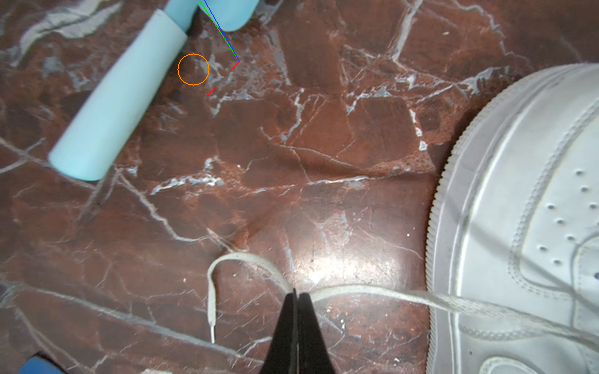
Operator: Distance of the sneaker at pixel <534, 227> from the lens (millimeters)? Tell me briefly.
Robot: Roughly 105mm.
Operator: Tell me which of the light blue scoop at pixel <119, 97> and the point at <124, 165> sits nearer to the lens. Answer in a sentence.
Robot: The closer one is the light blue scoop at pixel <119, 97>.
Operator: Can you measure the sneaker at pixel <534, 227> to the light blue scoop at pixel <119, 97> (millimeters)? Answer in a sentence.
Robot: My estimate is 230mm.
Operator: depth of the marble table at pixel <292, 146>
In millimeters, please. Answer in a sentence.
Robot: I'd say 145mm.
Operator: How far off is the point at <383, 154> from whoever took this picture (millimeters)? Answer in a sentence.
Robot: Its depth is about 145mm.
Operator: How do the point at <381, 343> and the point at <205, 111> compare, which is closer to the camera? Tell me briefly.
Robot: The point at <205, 111>, by the look of it.
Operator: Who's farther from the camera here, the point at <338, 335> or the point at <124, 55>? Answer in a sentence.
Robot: That's the point at <338, 335>.
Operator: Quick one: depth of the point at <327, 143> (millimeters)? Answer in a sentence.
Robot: It's roughly 144mm from the lens.
